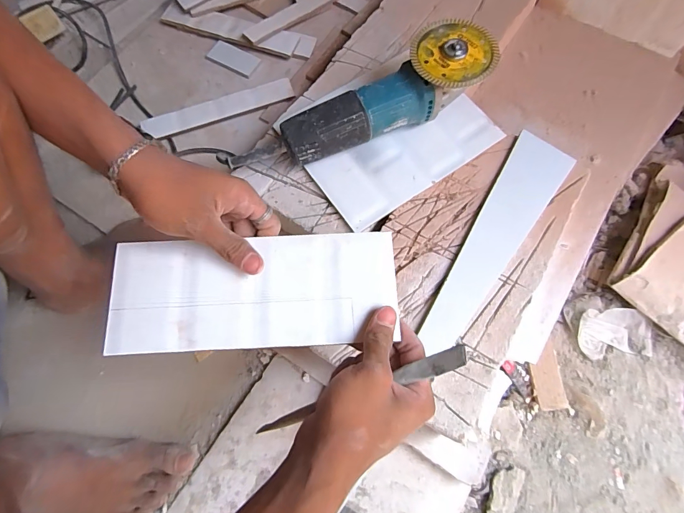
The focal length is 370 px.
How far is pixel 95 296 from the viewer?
0.48 meters

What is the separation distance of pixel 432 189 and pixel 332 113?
15.8 cm

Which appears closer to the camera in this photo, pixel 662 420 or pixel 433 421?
pixel 433 421

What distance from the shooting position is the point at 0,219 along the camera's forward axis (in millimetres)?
273

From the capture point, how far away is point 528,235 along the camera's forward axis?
461 millimetres

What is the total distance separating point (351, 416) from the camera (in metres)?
0.25

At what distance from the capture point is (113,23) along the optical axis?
2.207 feet

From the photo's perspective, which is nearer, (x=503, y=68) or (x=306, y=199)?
(x=306, y=199)

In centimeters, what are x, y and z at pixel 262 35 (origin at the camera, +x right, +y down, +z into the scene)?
(-13.6, -38.0, 63.7)

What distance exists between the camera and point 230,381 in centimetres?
49.2

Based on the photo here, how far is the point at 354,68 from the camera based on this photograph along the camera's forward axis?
0.55m

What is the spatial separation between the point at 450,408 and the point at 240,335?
0.792 ft

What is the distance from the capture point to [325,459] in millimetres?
244

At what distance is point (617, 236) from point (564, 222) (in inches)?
11.94

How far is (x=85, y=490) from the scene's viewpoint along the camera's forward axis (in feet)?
1.36

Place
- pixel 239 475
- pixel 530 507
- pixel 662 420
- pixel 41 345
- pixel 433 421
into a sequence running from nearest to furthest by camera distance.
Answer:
1. pixel 433 421
2. pixel 239 475
3. pixel 41 345
4. pixel 530 507
5. pixel 662 420

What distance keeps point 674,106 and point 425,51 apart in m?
0.50

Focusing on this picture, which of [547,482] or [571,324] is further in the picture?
[571,324]

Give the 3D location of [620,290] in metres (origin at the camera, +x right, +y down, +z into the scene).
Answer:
(0.468, 0.057, 0.623)

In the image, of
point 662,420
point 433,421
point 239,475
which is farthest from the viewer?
point 662,420

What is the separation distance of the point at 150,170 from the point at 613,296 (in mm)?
743

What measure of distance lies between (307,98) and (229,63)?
208 mm

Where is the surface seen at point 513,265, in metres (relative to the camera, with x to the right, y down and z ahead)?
(0.208, 0.011, 0.450)
